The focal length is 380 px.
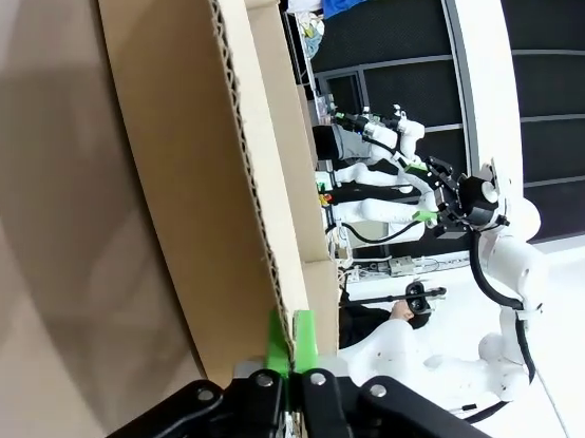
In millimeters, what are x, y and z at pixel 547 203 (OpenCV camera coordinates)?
(3528, -245, 4487)

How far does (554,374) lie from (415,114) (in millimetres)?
3321

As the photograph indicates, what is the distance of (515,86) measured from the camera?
12.925 feet

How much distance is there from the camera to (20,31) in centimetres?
14.3

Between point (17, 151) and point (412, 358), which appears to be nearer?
point (17, 151)

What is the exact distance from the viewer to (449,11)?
148.46 inches

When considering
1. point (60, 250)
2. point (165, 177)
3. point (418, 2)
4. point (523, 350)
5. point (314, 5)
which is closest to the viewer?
point (60, 250)

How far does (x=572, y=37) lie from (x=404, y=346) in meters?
5.04

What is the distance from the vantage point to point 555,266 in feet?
14.00

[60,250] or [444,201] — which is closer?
[60,250]

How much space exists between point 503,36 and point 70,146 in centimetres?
490.5

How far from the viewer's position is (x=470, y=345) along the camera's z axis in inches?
138.19

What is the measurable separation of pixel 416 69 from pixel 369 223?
2.91m

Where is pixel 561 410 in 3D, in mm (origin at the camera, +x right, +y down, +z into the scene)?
(2299, 1577, 2375)

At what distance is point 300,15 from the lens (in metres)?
4.01

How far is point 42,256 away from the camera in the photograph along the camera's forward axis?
152mm

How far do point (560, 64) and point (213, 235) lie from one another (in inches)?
208.96

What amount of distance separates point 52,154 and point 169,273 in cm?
12.6

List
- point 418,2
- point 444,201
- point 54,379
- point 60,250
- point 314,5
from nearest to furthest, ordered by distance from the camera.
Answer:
point 54,379 → point 60,250 → point 444,201 → point 314,5 → point 418,2

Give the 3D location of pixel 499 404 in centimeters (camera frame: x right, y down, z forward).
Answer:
(56.6, 49.3, 84.3)

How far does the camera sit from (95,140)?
0.20 meters

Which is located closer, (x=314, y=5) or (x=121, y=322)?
(x=121, y=322)

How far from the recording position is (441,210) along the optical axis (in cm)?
63.3
